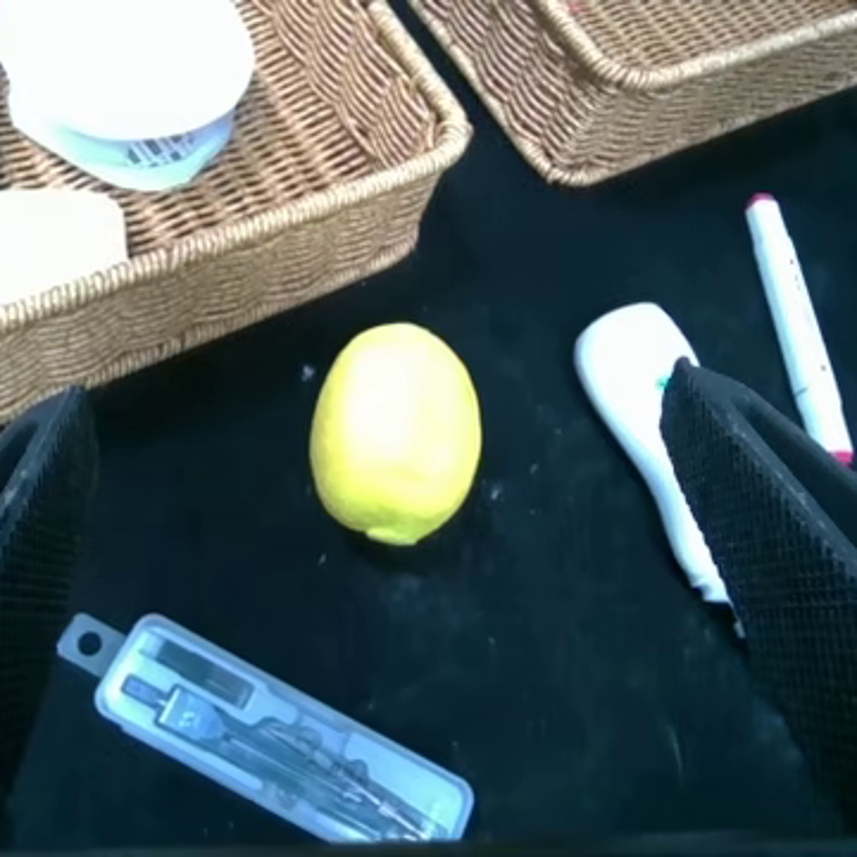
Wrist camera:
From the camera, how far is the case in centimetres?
That's 25.0 cm.
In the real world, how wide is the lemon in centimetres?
6.0 cm
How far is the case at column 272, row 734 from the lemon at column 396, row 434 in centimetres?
Looks like 10.6 cm.
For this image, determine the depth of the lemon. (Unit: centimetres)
About 25.6 cm.
